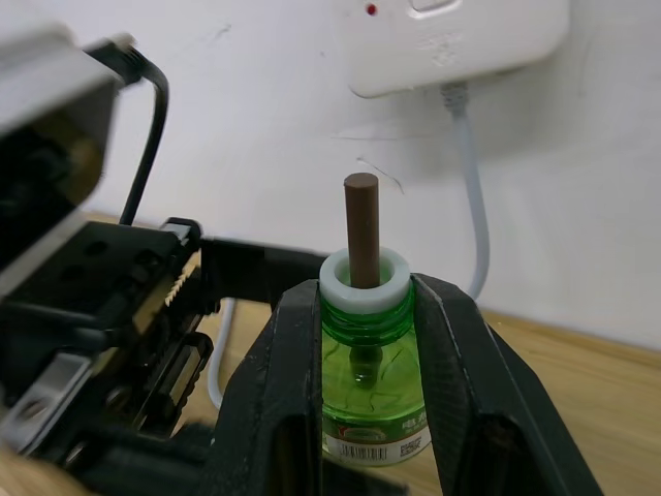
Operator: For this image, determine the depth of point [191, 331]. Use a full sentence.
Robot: Seen from the camera, point [191, 331] lies at a depth of 14.2 centimeters.
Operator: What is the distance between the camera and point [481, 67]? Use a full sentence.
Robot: The camera is separated from point [481, 67] by 15.7 centimeters.
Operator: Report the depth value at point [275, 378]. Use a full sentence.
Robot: Relative to the camera, point [275, 378] sits at a depth of 6.6 centimeters.
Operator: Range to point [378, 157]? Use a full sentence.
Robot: Along the camera's viewing axis, point [378, 157] is 25.4 centimeters out.
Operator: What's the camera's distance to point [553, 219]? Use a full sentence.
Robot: In this image, the depth of point [553, 219] is roughly 22.2 centimeters.
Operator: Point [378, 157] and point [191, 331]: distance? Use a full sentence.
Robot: Between point [378, 157] and point [191, 331], the distance is 16.2 centimeters.
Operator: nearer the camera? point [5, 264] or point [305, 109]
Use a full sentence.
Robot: Comparing how far point [5, 264] and point [305, 109] are from the camera, the nearer is point [5, 264].
